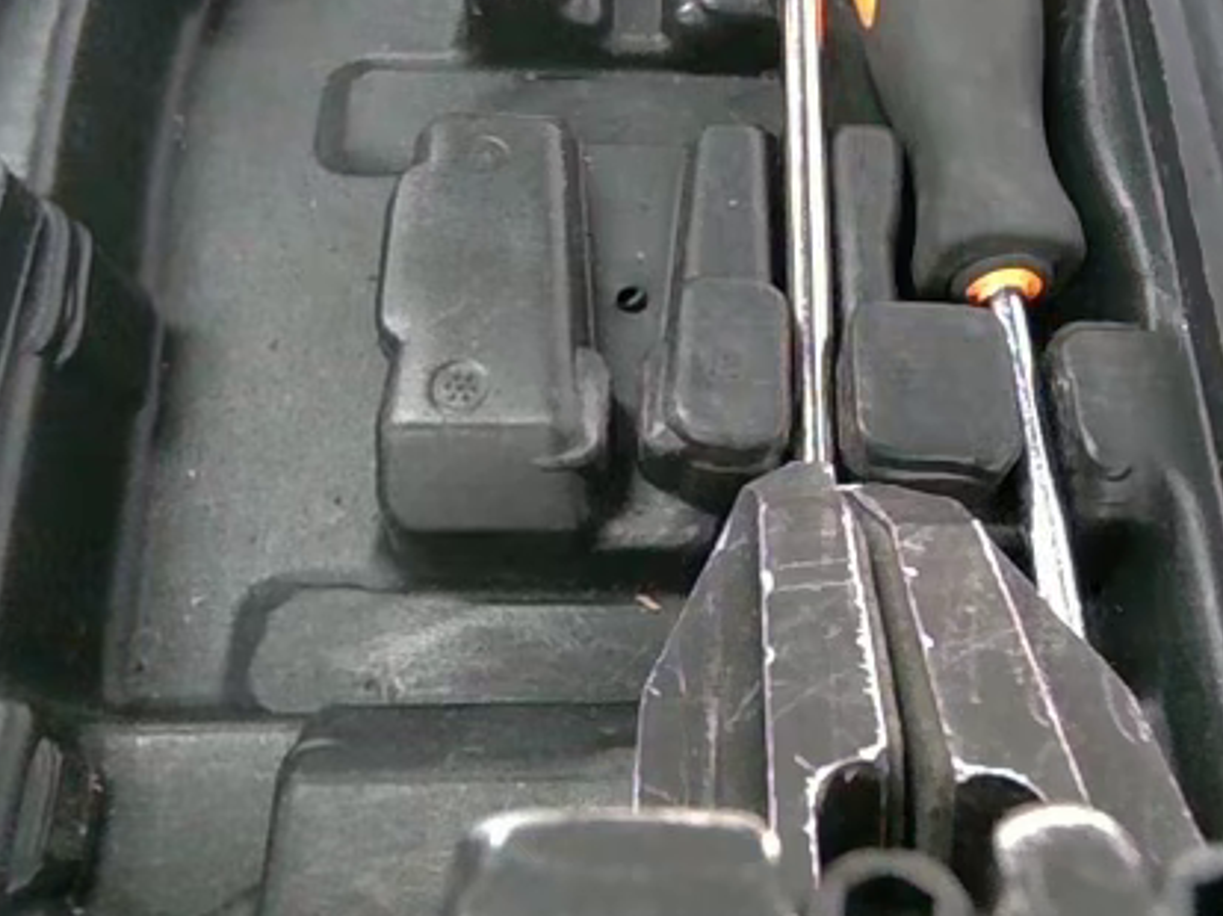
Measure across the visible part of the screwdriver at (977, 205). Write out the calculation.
True size ≈ 1.6 cm
Opposite edges: (916, 216), (1062, 191)
Apparent size = √((1062 − 916)² + (216 − 191)²) = 148 px
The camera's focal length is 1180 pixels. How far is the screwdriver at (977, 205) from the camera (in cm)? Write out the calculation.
Distance from the camera = focal length × true size ÷ apparent size = 1180 × 1.6 ÷ 148 = 12.8 cm
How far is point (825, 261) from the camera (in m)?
0.123
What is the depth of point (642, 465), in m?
0.115
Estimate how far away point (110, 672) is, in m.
0.112
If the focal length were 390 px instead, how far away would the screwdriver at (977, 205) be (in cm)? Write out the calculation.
Distance from the camera = focal length × true size ÷ apparent size = 390 × 1.6 ÷ 148 = 4.2 cm
